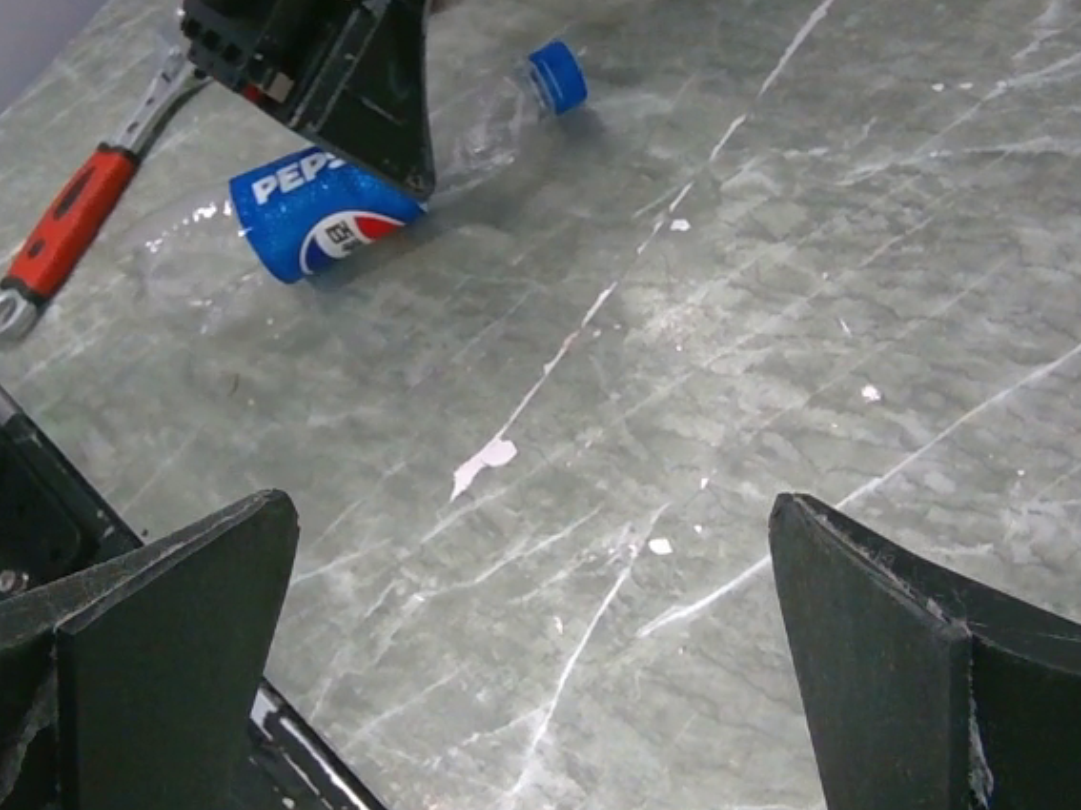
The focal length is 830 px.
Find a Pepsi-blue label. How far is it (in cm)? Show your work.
Position in the image: (315, 206)
Edges: (296, 153), (349, 252)
Apparent size = sqrt((349 - 296)^2 + (252 - 153)^2) = 112 px
Actual size: about 5.0 cm
Distance from the camera = focal length * actual size / apparent size = 830 * 5.0 / 112 = 37.1 cm
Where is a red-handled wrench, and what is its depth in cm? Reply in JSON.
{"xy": [52, 250], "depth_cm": 47.5}
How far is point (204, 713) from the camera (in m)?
0.11
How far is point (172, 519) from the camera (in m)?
0.38
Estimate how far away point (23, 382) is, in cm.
45.8
